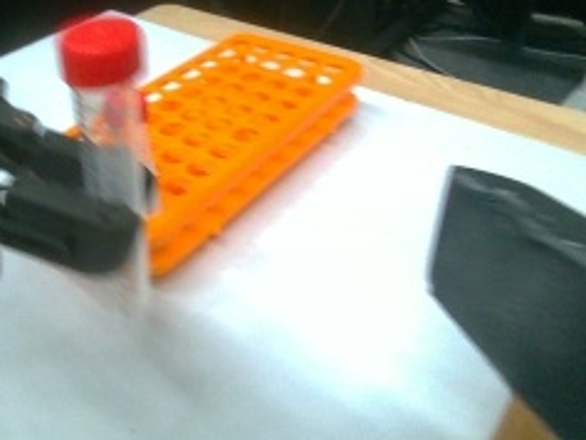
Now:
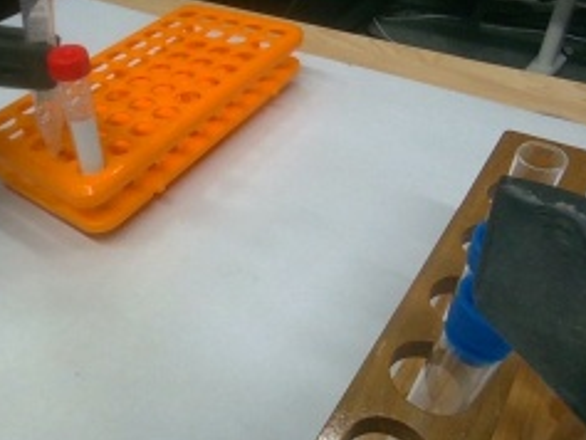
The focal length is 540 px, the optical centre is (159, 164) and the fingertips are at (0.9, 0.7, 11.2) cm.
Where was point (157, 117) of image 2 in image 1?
[214, 155]
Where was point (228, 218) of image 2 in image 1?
[286, 261]
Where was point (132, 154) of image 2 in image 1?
[190, 195]
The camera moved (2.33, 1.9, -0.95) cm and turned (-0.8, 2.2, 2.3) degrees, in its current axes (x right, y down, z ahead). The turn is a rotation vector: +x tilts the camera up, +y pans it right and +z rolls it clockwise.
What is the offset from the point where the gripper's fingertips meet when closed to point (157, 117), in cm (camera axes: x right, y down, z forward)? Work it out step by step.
Same point in image 1: (214, 155)
Lens distortion: small
Without the rotation = (214, 155) rotated by (0.8, -2.2, -2.3) degrees = (193, 146)
Parallax in x = 193 - 157 = 36 px
Pixels from centre = 193 - 159 = 34 px
Depth = (focal length * move right - pixels from centre * move ahead) / parallax = (540 * 2.33 - 34 * (-0.95)) / 36 = (1258.2 - (-32.3)) / 36 = 1290.5 / 36 = 35.8 cm
Right of the camera = (x - centre x) * depth / focal length = (157 - 159) * 35.8 / 540 = -0.1 cm
Down from the camera = (y - centre y) * depth / focal length = (117 - 164) * 35.8 / 540 = -3.1 cm
Offset = (right, down, depth) - fingertips = (-0.1, -3.1, 35.8) - (0.9, 0.7, 11.2) = (-1.0, -3.8, 24.6) cm
Between the fingers? no
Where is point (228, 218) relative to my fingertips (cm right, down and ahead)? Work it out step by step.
Same point in image 1: (286, 261)
Lens distortion: small
Without the rotation = (286, 261) rotated by (0.8, -2.2, -2.3) degrees = (268, 248)
Parallax in x = 268 - 228 = 40 px
Pixels from centre = 268 - 159 = 109 px
Depth = (focal length * move right - pixels from centre * move ahead) / parallax = (540 * 2.33 - 109 * (-0.95)) / 40 = (1258.2 - (-103.55)) / 40 = 1361.75 / 40 = 34.0 cm
Right of the camera = (x - centre x) * depth / focal length = (228 - 159) * 34.0 / 540 = 4.3 cm
Down from the camera = (y - centre y) * depth / focal length = (218 - 164) * 34.0 / 540 = 3.4 cm
Offset = (right, down, depth) - fingertips = (4.3, 3.4, 34.0) - (0.9, 0.7, 11.2) = (3.4, 2.7, 22.8) cm
Between the fingers? no
